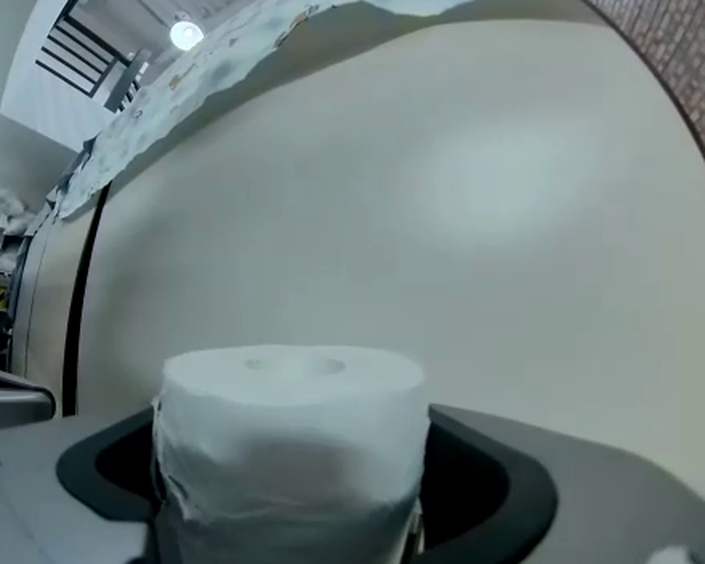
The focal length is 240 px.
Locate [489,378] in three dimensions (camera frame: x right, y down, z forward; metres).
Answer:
(0.071, 0.048, 0.114)

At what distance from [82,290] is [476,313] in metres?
0.672

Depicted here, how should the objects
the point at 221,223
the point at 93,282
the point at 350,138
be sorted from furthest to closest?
1. the point at 93,282
2. the point at 221,223
3. the point at 350,138

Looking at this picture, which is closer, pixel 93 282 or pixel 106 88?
pixel 93 282

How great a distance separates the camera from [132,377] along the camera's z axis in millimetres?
207

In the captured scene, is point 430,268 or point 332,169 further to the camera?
point 332,169

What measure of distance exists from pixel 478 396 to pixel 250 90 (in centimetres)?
35.5

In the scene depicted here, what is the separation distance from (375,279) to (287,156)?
13.0 cm

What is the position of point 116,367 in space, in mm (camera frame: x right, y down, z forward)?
(-322, 125, 225)

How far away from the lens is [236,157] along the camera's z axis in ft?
0.678

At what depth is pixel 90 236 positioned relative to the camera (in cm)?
34.3

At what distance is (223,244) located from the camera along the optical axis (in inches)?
7.45

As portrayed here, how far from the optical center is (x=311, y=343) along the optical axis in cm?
14.7

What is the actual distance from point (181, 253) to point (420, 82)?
269mm

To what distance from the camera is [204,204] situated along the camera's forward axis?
21.0cm

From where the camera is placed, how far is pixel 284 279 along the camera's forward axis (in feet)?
0.532

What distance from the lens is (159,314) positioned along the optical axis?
205 mm

